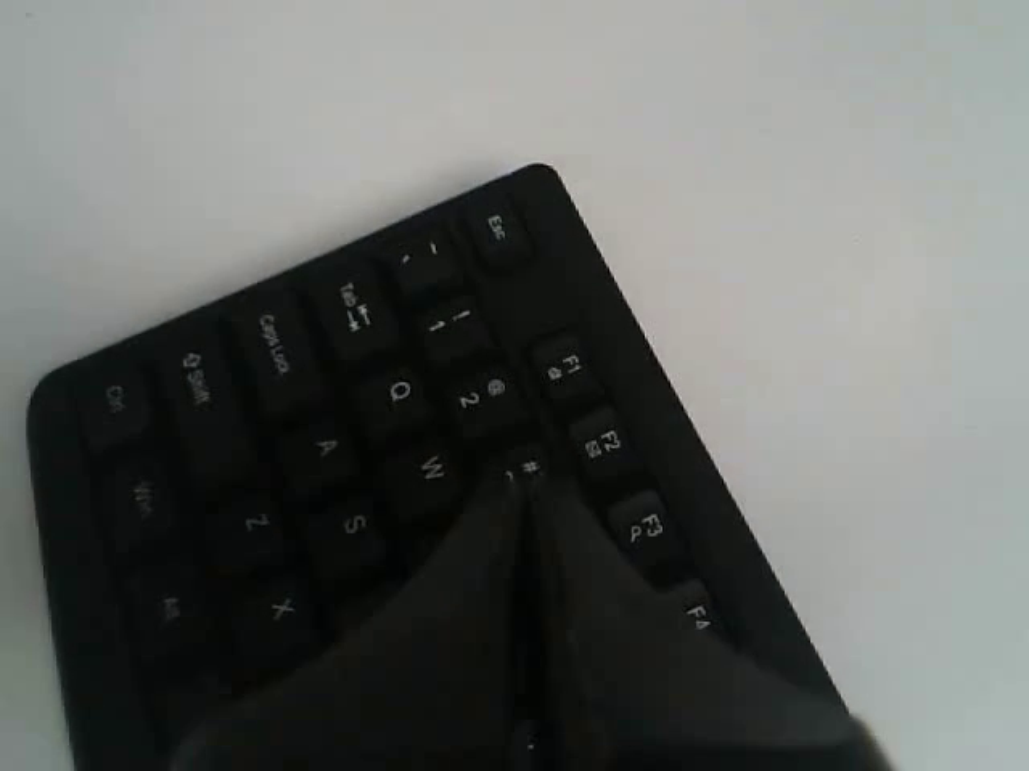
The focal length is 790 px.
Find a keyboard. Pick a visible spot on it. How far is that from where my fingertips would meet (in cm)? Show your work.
Where the fingertips would meet: at (524, 575), depth ≈ 12.0 cm
Keyboard: at (254, 465), depth ≈ 17.3 cm
Forward = object depth - fingertip depth = 17.3 - 12.0 = 5.3 cm
Right of the fingertips ≈ -5.8 cm
Down from the fingertips ≈ -0.9 cm
Total distance = sqrt(forward^2 + right^2 + down^2) = sqrt(5.3^2 + (-5.8)^2 + (-0.9)^2) = 7.9 cm
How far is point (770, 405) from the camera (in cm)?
18.4
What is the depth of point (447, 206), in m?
0.194
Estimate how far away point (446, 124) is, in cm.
21.3
